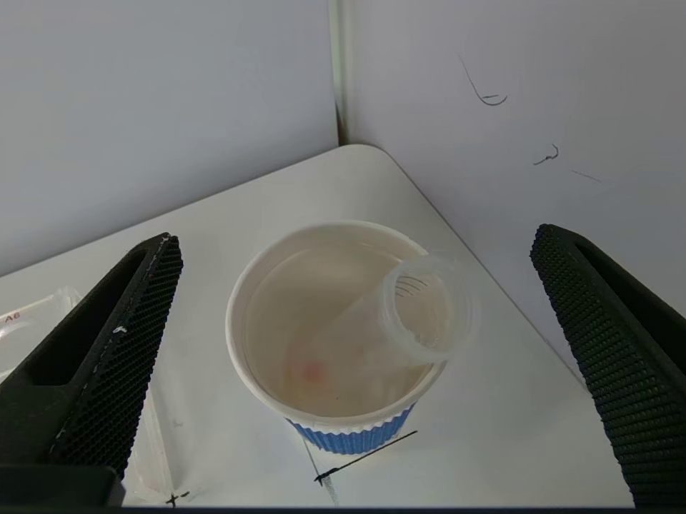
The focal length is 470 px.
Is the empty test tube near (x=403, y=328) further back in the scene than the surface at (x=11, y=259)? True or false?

False.

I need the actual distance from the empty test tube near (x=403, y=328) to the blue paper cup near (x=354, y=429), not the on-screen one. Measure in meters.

0.037 meters.

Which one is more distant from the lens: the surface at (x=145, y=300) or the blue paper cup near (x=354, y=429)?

The blue paper cup near (x=354, y=429).

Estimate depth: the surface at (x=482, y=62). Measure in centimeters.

20.0 centimeters.

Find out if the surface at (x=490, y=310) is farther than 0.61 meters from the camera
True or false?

False.

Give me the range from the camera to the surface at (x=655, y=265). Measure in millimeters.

163 millimeters.

